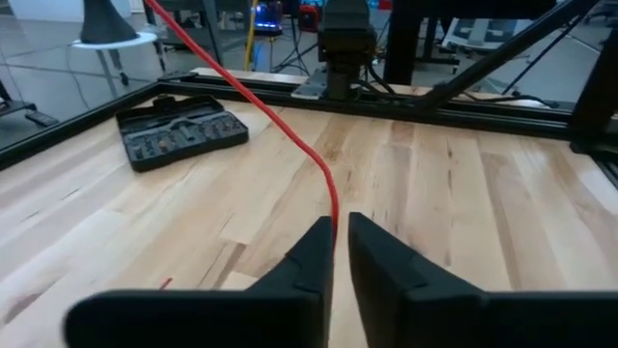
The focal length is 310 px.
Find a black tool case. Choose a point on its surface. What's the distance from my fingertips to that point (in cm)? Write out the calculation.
Where the fingertips would meet: at (340, 231), depth: about 11.0 cm
Black tool case: at (179, 130), depth: about 44.6 cm
Ahead = object depth - fingertip depth = 44.6 - 11.0 = 33.6 cm
Right of the fingertips: about -19.9 cm
Down from the fingertips: about -8.5 cm
Straight-line distance = sqrt(ahead^2 + right^2 + down^2) = sqrt(33.6^2 + (-19.9)^2 + (-8.5)^2) = 40.0 cm
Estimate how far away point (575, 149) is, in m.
0.422
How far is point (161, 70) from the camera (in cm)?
326.2
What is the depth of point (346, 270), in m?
0.265
